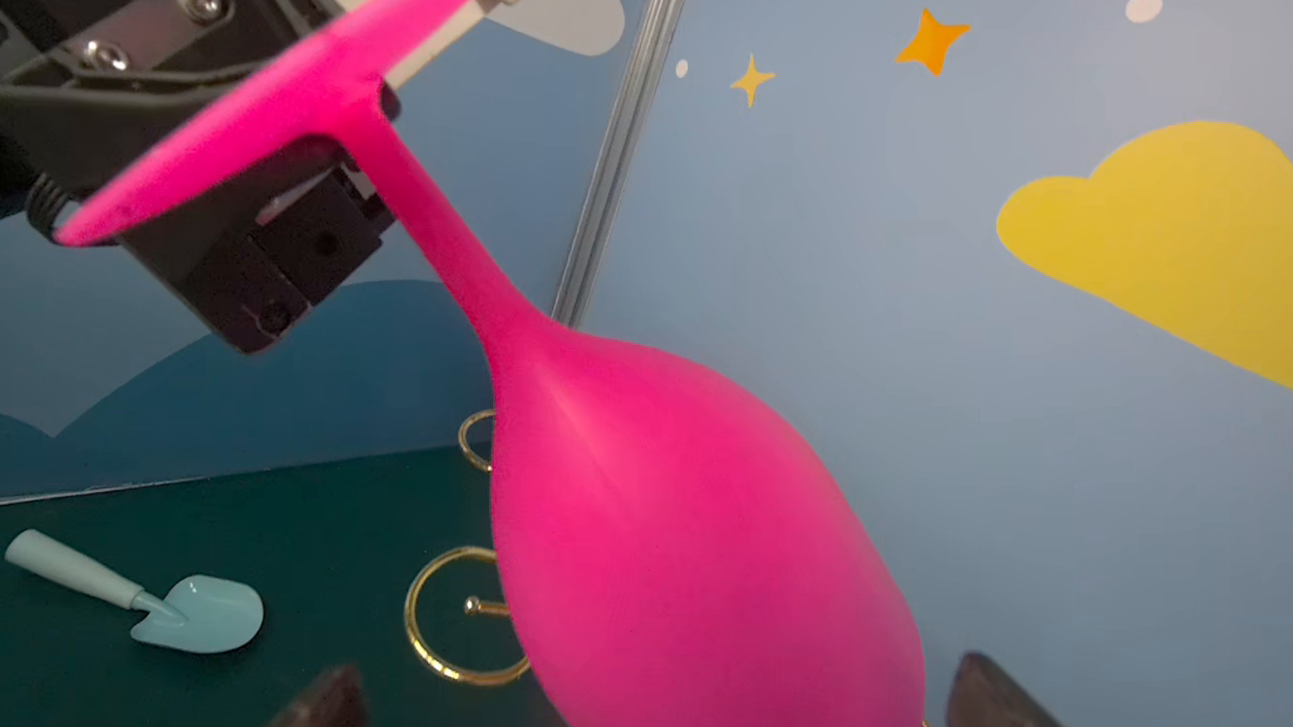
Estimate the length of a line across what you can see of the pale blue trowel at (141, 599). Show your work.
Physical size ≈ 19.0 cm
Edges: (27, 570), (258, 630)
Size in the image = √((258 − 27)² + (630 − 570)²) = 239 px
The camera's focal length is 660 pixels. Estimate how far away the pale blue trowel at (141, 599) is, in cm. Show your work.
Distance from the camera = focal length × physical size / size in the image = 660 × 19.0 / 239 = 52.5 cm
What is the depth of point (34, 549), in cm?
54.0
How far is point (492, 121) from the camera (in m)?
0.796
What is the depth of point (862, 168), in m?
0.644
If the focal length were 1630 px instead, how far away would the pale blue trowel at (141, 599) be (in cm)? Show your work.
Distance from the camera = focal length × physical size / size in the image = 1630 × 19.0 / 239 = 129.6 cm
